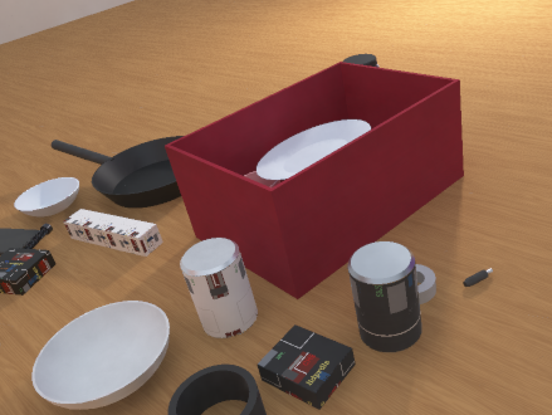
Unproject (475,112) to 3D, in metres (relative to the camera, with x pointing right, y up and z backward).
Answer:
(0.408, 0.194, -1.126)

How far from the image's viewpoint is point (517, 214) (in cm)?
80.9

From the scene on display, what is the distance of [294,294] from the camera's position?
0.754m

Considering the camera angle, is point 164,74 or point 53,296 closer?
point 53,296

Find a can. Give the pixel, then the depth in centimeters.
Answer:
(219, 287), 67.4 centimeters

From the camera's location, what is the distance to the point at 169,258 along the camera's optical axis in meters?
0.906

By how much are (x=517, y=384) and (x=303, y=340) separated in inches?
9.18

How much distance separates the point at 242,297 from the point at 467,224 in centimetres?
35.4

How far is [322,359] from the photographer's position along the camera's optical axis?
618 millimetres

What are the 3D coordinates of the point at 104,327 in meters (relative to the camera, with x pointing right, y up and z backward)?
(-0.225, -0.158, -0.757)

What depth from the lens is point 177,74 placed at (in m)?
1.792

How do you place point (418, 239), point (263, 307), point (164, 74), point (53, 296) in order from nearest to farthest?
point (263, 307), point (418, 239), point (53, 296), point (164, 74)

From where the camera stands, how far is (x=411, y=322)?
0.620 metres

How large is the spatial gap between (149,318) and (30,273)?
0.284 m

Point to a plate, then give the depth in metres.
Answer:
(308,147), 0.930 metres

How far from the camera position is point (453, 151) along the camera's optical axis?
0.889 m

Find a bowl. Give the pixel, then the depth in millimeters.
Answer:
[48, 196], 1177 millimeters

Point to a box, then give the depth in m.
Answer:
(15, 271), 0.913 m

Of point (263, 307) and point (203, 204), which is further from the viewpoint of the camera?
point (203, 204)

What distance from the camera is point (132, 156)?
1.218 meters

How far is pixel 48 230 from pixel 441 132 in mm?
717
